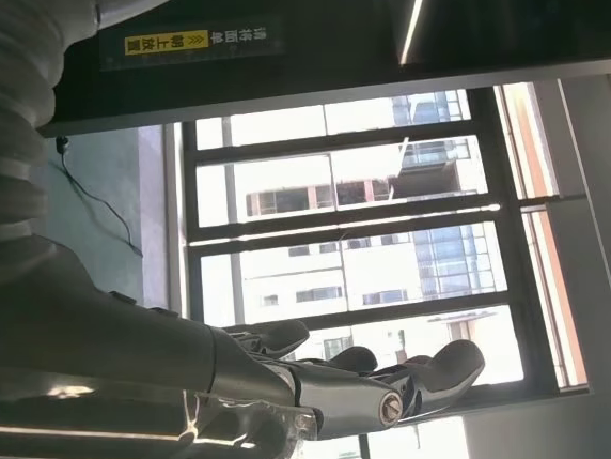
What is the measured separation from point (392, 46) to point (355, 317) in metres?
2.571

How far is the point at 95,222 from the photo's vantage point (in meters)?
0.710

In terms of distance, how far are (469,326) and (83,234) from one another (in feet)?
8.429

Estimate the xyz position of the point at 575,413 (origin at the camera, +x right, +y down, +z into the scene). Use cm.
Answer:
(157.3, 107.6, 247.5)

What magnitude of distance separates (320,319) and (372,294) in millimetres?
368

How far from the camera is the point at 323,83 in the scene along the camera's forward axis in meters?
0.496

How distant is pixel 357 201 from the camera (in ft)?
10.374

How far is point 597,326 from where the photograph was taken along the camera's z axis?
8.434 feet

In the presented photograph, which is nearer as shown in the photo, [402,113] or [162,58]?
[162,58]

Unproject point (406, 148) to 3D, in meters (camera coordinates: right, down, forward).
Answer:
(0.716, -0.572, 3.197)

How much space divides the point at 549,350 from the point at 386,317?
1.030 metres

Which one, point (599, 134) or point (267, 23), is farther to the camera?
point (599, 134)

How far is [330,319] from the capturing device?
2.966 meters

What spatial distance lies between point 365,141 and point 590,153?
145.9cm

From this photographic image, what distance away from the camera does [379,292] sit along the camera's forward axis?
2.955 metres

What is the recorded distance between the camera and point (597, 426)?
7.972ft

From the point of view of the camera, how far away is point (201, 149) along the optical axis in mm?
3468

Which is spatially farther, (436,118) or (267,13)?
(436,118)

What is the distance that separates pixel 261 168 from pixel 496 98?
174.7 centimetres

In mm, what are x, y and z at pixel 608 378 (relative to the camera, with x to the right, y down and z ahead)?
(1786, 878, 2482)

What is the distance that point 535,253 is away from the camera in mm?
2817
